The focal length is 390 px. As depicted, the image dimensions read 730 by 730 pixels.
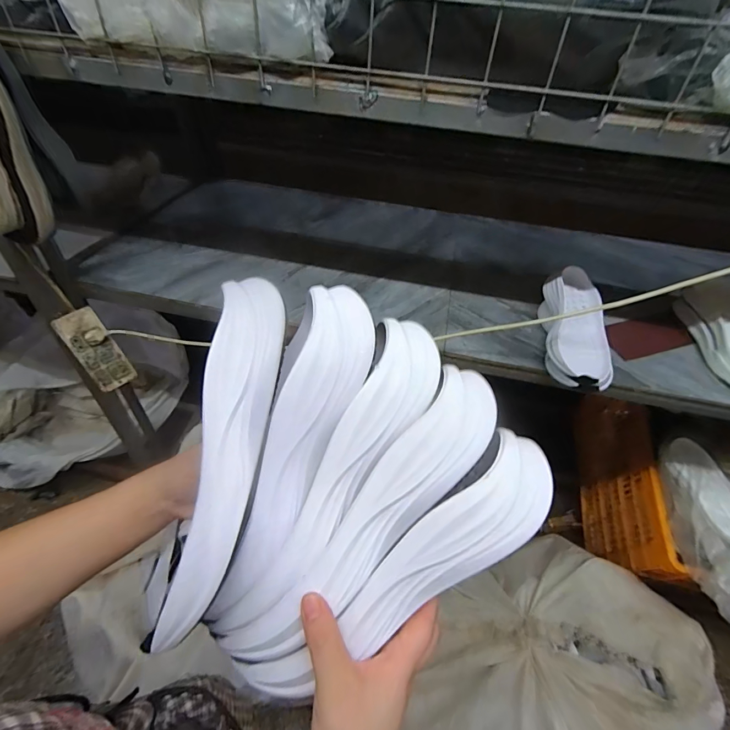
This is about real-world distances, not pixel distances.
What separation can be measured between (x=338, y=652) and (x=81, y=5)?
29.64 inches

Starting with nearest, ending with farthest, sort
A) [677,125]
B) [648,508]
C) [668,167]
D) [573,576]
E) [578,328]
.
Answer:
[677,125], [578,328], [573,576], [648,508], [668,167]

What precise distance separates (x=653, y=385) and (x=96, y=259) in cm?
118.0

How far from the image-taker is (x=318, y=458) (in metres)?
0.280

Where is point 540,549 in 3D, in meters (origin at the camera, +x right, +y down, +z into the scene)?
(0.490, 0.516, 1.085)

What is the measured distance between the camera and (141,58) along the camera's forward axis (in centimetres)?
51.6

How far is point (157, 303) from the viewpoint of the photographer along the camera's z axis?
0.807 metres

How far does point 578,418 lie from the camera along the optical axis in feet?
4.987

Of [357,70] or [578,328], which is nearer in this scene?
[357,70]

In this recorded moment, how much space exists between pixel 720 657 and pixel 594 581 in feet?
2.782

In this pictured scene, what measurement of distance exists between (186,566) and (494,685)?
0.874 metres

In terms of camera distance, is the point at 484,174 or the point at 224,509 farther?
the point at 484,174

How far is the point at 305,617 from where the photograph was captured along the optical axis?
250 millimetres

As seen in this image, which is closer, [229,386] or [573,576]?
[229,386]

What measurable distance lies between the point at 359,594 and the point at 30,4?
2.720ft

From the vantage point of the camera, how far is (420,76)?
0.453 meters

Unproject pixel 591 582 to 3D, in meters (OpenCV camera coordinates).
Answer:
(0.545, 0.523, 0.934)

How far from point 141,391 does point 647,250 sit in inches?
73.15

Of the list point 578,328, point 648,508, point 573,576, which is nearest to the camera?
point 578,328

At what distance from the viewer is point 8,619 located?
0.313 meters

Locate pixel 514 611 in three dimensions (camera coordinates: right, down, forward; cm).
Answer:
(35.6, 58.7, 92.5)

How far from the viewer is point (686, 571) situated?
0.910 meters

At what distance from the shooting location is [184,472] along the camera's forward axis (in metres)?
0.356
